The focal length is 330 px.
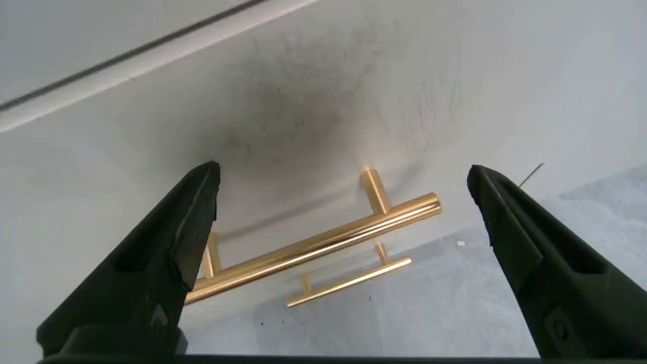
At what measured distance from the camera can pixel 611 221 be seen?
0.528 metres

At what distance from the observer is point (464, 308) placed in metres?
0.528

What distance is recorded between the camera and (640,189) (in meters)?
0.536

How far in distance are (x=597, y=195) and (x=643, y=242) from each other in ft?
0.291

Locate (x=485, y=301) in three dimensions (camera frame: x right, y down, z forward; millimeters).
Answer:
(262, 193, 524)

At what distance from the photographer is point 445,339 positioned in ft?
1.704

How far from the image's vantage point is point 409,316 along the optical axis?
0.543m

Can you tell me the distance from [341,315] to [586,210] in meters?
0.446

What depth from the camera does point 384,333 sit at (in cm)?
54.4

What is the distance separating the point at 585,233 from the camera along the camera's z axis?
52.8 cm

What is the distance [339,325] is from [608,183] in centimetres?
51.4

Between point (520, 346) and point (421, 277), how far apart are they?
169 millimetres

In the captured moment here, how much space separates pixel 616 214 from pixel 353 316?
46.1cm

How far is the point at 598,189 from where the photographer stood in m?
0.549

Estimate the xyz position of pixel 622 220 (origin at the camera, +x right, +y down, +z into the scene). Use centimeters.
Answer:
(48.2, 6.4, 52.5)

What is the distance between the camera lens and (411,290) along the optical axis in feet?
1.828

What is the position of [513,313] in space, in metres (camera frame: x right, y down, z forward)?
(0.297, 0.207, 0.509)

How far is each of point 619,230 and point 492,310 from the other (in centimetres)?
24.0
